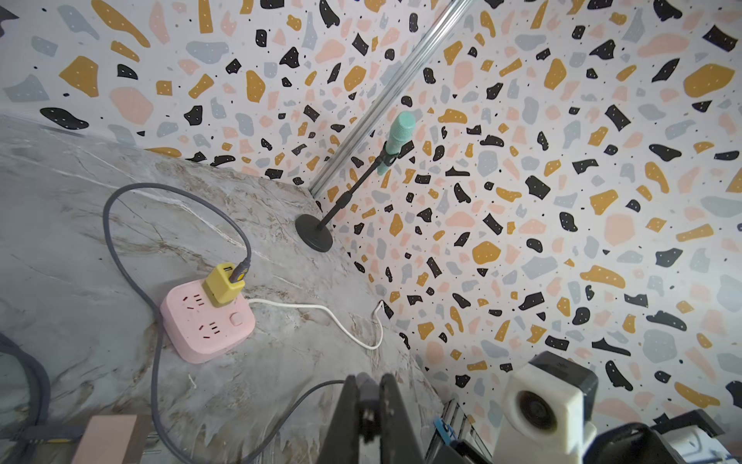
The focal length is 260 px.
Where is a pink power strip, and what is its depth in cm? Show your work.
Position in the image: (205, 329)
Edge pixels: (189, 282), (224, 352)
Apparent span = sqrt((224 - 189)^2 + (352 - 282)^2) = 78 px
Physical span ≈ 10.1 cm
Depth = focal length * physical span / apparent span = 260 * 10.1 / 78 = 33.7 cm
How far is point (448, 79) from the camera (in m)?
0.690
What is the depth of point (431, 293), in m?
0.718
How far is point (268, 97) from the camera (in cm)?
56.4
